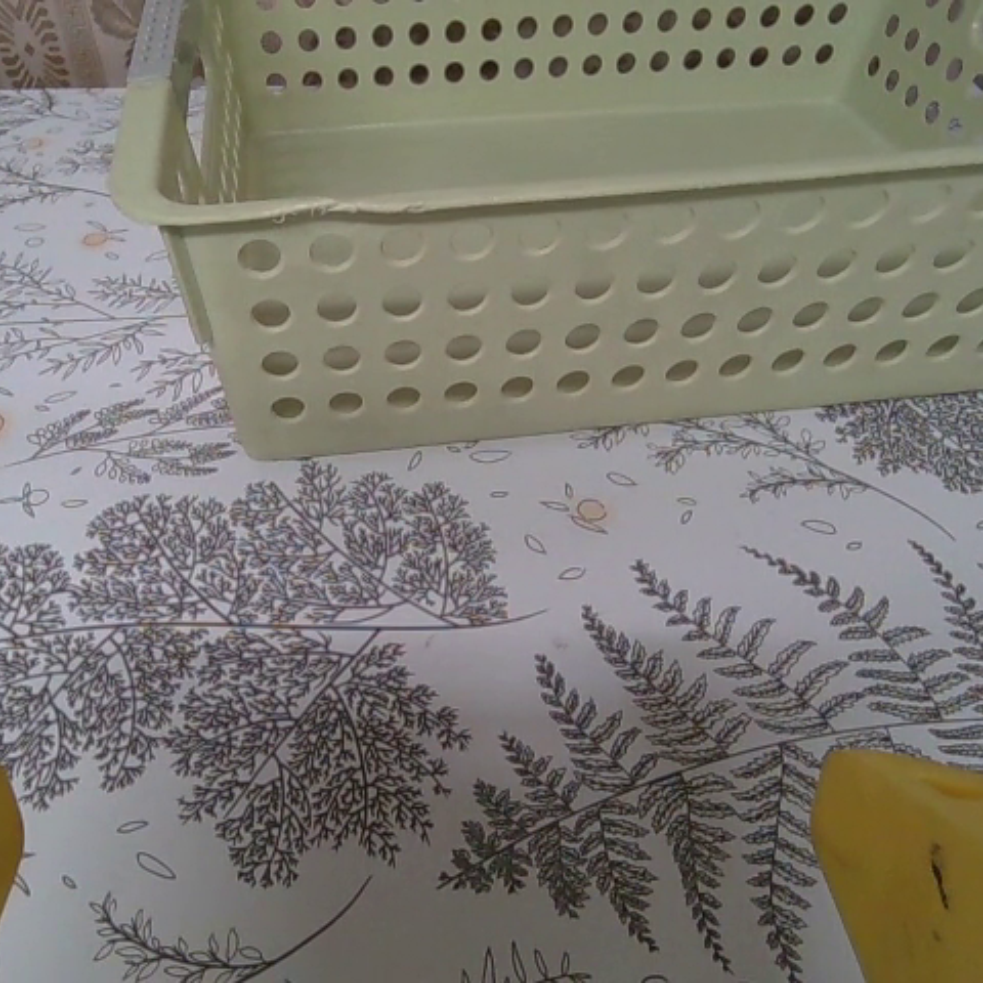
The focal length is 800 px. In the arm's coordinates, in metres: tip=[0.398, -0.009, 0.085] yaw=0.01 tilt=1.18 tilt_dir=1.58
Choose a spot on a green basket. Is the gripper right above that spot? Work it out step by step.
Green basket: at (605, 306)
Spot straight below the gripper: (420, 945)
Offset right in the image ≈ 0.046 m
Offset up in the image ≈ 0.124 m
Image right, in the arm's axes = (cos(yaw), sin(yaw)) = (cos(0.01), sin(0.01)) = (1.000, 0.010)
Image up, in the arm's axes = (-sin(yaw), cos(yaw)) = (-0.010, 1.000)
Move = offset right × image right + offset up × image up = 0.046 × (1.000, 0.010) + 0.124 × (-0.010, 1.000) = (0.045, 0.124) m
Target = tip + move = (0.398, -0.009) + (0.045, 0.124) = (0.443, 0.115) m
Length of the move = √(0.045² + 0.124²) = 0.132 m
Lined up (within 0.02 m)? 0.132 ≥ 0.02, so no
